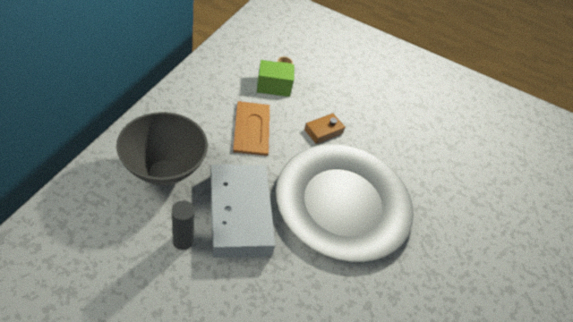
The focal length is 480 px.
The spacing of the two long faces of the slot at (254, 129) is 27 mm.
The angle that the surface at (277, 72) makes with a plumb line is 89 degrees.
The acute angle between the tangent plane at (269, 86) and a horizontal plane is 90 degrees.
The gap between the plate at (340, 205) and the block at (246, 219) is 14 mm.
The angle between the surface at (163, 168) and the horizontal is 0 degrees.
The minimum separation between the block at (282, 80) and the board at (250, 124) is 36 mm.
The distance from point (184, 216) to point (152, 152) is 191 mm.
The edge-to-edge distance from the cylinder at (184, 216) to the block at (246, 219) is 27 mm.
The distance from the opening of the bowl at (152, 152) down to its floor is 71 mm.
